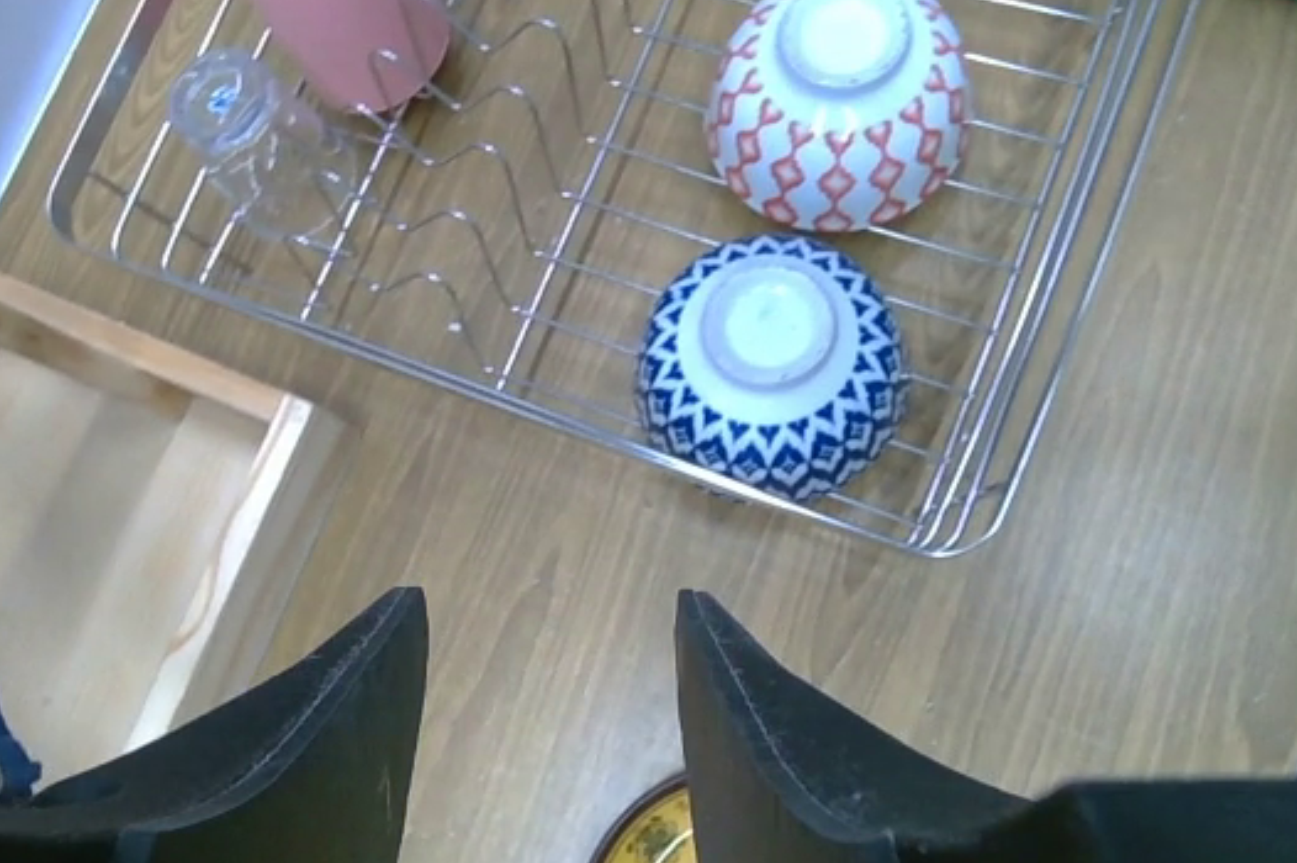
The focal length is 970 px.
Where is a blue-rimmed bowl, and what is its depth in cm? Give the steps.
Location: (773, 380)
Endpoints: (655, 313), (903, 409)
Apparent size = √((903 - 655)² + (409 - 313)²) = 266 px
True size ≈ 10.7 cm
Distance from the camera = focal length × true size / apparent size = 970 × 10.7 / 266 = 39.0 cm
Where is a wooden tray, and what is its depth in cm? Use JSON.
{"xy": [126, 491], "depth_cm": 49.4}
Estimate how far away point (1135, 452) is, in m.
0.41
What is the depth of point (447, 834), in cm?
43.5
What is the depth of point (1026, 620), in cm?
40.5
